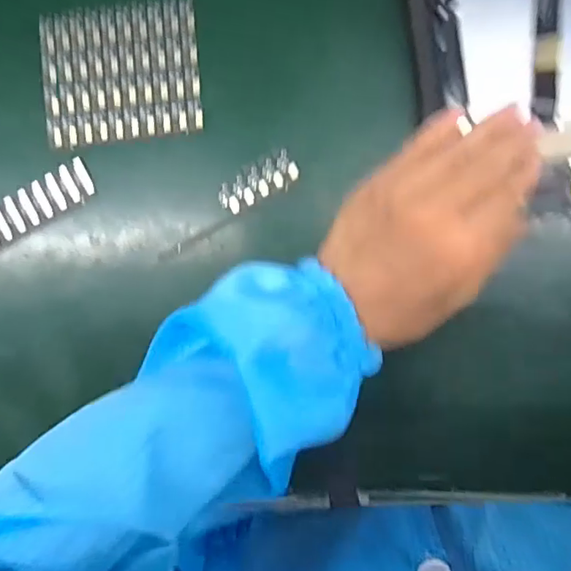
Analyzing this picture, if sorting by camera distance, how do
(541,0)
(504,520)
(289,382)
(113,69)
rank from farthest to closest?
(504,520)
(113,69)
(541,0)
(289,382)

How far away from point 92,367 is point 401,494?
0.198 metres

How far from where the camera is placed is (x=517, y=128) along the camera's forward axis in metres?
0.254

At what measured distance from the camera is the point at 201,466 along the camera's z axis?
9.68 inches

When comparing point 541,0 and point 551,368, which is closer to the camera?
point 541,0

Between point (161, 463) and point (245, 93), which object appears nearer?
point (161, 463)

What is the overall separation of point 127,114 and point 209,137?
0.054 m

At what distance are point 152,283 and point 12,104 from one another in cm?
14.2

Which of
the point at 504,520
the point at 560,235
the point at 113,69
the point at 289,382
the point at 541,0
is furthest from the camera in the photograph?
the point at 504,520

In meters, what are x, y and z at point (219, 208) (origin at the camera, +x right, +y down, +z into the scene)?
(-0.039, -0.047, 0.312)

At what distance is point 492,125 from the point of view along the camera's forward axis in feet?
0.840

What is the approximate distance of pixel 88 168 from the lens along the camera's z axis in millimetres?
323

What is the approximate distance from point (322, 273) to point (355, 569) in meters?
0.199

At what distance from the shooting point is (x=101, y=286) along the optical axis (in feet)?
1.076

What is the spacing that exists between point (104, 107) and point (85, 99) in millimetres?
14

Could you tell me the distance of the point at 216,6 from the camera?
308 mm

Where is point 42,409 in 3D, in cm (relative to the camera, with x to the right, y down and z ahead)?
(-15.0, 7.6, 33.4)

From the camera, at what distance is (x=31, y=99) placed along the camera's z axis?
12.78 inches

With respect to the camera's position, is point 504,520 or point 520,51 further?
point 504,520

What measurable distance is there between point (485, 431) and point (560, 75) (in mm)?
196

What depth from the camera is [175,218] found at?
319mm

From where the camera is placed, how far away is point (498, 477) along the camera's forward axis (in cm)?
29.0

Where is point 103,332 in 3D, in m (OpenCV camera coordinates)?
(-0.111, 0.028, 0.326)
